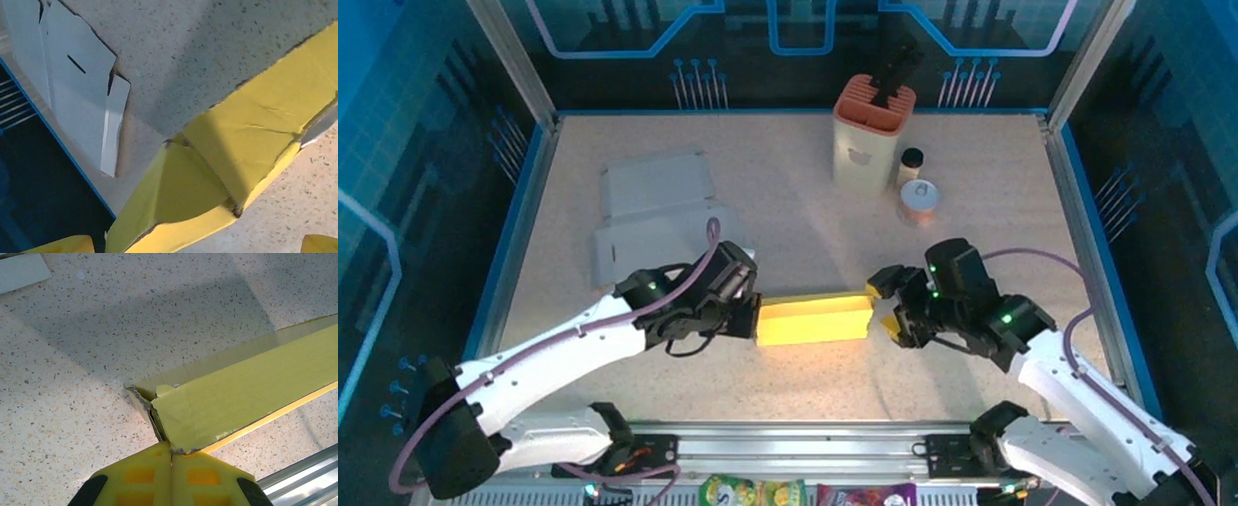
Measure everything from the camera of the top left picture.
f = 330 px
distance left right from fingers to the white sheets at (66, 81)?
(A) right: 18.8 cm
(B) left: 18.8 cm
B
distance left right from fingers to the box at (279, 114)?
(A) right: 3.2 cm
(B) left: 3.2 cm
A
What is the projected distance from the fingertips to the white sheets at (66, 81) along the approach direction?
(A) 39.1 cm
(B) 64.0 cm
A
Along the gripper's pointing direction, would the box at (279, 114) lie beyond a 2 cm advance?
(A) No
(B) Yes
B
